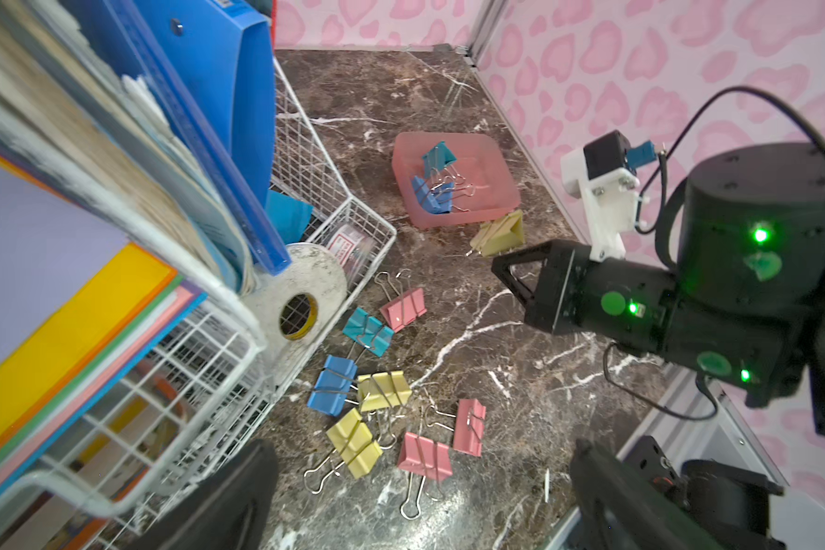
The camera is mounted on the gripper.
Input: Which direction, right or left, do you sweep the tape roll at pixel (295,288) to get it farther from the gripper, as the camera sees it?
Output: left
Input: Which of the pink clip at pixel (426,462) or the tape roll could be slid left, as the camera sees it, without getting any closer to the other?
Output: the tape roll
